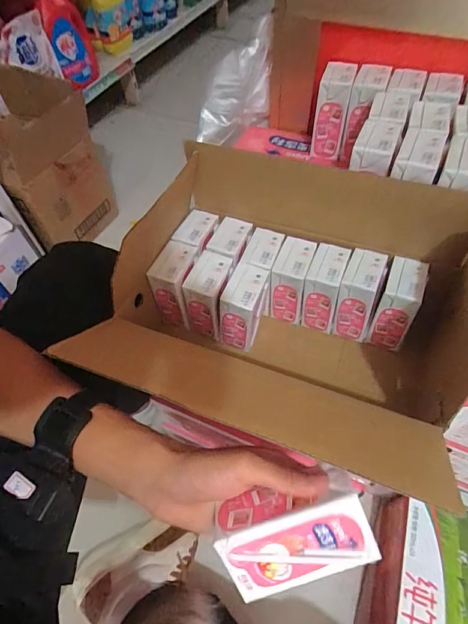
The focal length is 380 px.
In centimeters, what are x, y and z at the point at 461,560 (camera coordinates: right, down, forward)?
(34.2, 37.3, 56.4)

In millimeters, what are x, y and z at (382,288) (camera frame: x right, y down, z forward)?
(173, -27, 437)

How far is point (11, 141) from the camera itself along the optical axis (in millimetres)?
1149

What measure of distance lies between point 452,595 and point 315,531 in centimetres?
45.4

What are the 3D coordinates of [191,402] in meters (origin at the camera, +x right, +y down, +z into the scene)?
(-0.034, 0.072, 0.301)

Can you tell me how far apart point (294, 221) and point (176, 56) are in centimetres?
174.4

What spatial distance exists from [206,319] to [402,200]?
0.887 feet

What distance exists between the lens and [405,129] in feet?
1.38

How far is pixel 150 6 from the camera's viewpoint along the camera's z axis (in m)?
1.57

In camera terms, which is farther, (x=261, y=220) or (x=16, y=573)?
(x=261, y=220)

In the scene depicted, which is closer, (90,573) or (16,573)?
(16,573)

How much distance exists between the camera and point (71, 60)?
1.25 m

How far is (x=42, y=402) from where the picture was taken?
314 millimetres

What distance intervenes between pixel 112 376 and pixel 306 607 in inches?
23.74

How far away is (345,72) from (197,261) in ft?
1.08

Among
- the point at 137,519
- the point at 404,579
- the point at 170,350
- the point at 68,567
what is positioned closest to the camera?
the point at 170,350

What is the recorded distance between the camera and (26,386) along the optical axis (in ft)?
1.04

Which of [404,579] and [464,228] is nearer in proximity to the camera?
[464,228]

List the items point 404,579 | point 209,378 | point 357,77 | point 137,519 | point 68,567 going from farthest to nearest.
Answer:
1. point 137,519
2. point 404,579
3. point 357,77
4. point 68,567
5. point 209,378

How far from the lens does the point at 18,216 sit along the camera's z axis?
3.101ft

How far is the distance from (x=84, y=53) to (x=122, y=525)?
4.776ft

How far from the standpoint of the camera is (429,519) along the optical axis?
58.8 centimetres

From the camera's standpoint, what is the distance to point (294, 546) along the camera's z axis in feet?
0.88
